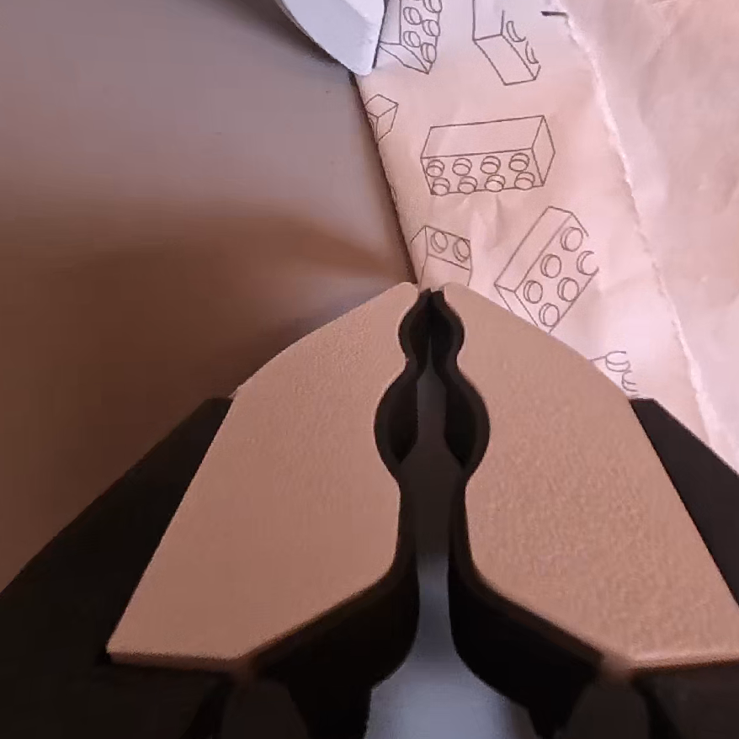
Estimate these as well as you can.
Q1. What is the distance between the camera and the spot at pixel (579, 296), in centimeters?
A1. 13.6 centimeters.

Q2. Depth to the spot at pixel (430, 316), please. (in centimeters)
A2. 12.2 centimeters.

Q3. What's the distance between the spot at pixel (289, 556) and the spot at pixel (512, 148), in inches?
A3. 4.0 inches.

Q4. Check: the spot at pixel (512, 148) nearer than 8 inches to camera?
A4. Yes.

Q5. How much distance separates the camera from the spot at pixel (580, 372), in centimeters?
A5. 9.8 centimeters.

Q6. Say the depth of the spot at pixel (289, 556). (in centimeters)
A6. 7.6 centimeters.

